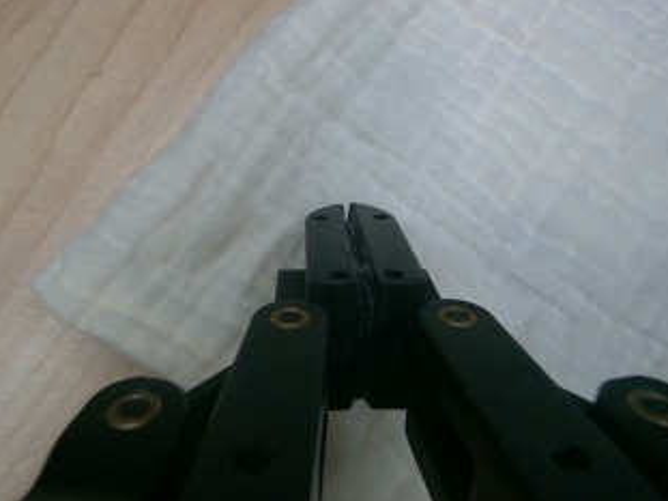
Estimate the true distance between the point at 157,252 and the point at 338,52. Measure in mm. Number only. 74
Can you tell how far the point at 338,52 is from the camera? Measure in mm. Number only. 132
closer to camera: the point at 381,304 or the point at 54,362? point at 381,304
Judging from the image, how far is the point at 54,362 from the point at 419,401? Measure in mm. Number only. 80
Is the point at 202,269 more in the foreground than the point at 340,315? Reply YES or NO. NO
